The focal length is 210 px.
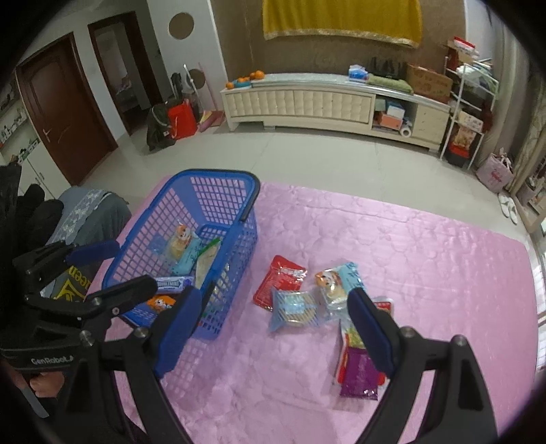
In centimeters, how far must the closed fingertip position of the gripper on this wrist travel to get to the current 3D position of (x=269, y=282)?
20.1

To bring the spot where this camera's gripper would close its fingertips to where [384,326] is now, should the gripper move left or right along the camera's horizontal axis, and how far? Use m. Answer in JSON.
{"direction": "right", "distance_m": 0.046}

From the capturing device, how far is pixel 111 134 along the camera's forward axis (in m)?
1.92

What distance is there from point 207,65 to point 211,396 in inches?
85.04

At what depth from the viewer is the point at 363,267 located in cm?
33.1

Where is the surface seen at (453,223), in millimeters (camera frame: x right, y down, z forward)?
(411, -20, 351)

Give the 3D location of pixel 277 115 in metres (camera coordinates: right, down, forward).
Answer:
(0.022, -0.870, 1.396)

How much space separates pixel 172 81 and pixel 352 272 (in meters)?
2.19

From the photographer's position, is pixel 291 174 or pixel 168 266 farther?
pixel 291 174

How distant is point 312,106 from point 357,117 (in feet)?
1.08

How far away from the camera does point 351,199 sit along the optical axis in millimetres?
424

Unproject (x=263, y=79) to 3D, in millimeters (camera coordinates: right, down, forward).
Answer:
(-77, -1101, 1223)

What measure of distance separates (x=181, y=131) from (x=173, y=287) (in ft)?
5.95

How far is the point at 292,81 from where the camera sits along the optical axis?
44.79 inches

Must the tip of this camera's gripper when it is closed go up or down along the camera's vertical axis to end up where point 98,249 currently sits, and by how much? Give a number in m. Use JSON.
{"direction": "up", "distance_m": 0.020}

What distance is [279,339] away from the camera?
281mm

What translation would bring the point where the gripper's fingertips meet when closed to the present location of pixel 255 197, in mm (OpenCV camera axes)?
(-27, -83, 153)

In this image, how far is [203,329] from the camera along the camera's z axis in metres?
0.24

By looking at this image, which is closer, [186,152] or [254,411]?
[254,411]

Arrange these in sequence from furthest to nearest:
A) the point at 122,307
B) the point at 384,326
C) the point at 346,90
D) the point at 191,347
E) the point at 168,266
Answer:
the point at 346,90, the point at 168,266, the point at 191,347, the point at 122,307, the point at 384,326

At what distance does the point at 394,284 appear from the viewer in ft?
1.00

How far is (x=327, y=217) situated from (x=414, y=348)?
357 mm

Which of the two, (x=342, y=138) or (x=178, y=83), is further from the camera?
(x=178, y=83)

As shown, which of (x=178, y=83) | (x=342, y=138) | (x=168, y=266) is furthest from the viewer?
(x=178, y=83)

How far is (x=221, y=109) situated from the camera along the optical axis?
1.77 metres

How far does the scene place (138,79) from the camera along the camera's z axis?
220.6 cm

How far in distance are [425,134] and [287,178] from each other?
109.3cm
